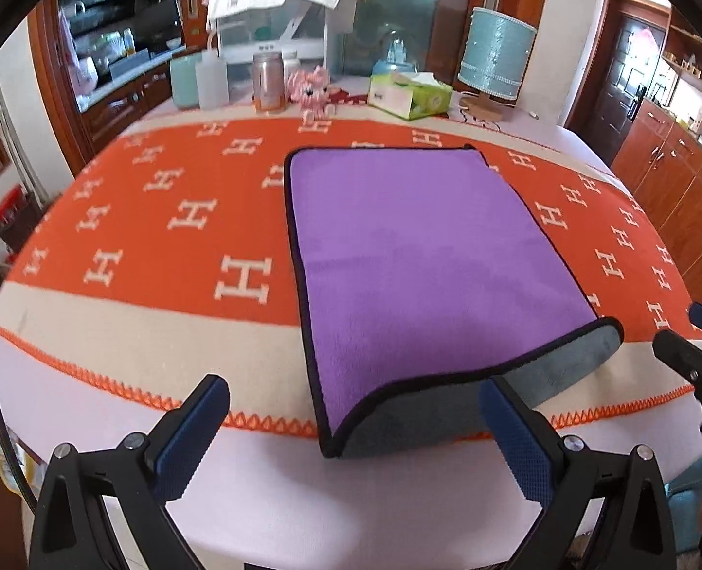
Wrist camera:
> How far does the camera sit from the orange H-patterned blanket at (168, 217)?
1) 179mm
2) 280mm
2
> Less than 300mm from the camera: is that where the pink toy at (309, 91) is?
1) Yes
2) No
2
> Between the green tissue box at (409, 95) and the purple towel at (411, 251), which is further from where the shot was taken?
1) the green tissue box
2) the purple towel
1
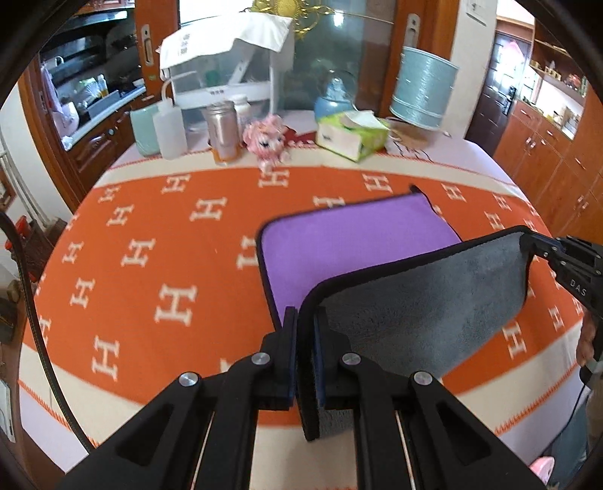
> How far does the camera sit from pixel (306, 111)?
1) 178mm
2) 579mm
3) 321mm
2
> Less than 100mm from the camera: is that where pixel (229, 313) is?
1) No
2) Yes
1
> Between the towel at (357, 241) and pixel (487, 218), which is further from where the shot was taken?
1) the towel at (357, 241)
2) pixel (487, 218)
2
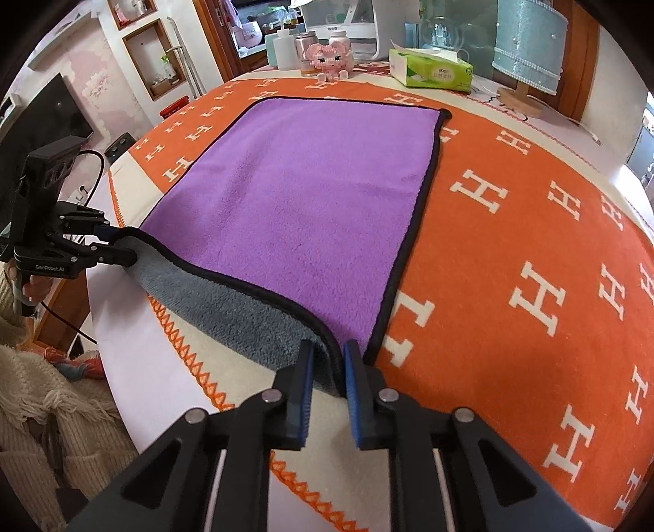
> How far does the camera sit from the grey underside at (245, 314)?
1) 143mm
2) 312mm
1
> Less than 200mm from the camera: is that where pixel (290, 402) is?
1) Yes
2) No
1
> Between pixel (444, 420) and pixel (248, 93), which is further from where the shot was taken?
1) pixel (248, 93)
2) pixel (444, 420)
1
